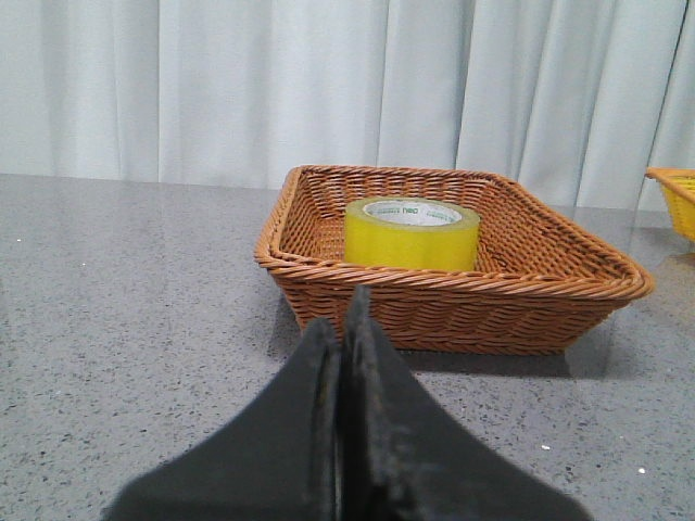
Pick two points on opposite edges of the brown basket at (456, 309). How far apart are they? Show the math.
Actual size ≈ 23.7 cm
Edges: (255, 250), (645, 271)
Size in the image = √((645 − 255)² + (271 − 250)²) = 391 px
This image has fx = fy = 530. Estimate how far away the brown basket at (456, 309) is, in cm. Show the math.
Depth = focal length × actual size / size in the image = 530 × 23.7 / 391 = 32.1 cm
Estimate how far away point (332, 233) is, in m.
0.565
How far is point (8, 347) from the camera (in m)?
0.327
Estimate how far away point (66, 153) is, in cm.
76.5
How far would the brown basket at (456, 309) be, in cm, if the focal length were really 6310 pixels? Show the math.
Depth = focal length × actual size / size in the image = 6310 × 23.7 / 391 = 382.5 cm
